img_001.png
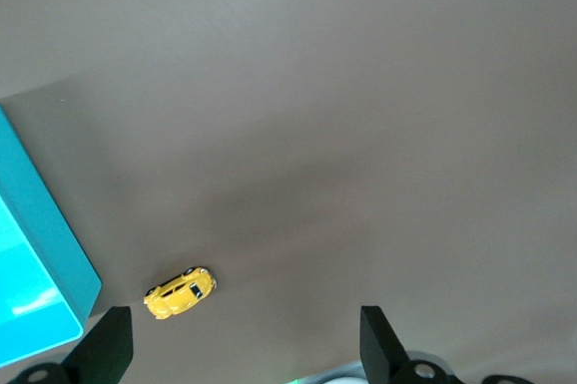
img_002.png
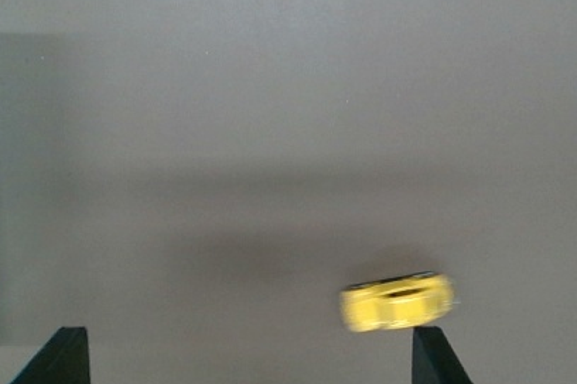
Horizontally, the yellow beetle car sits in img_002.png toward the right.
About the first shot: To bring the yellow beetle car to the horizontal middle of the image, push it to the right.
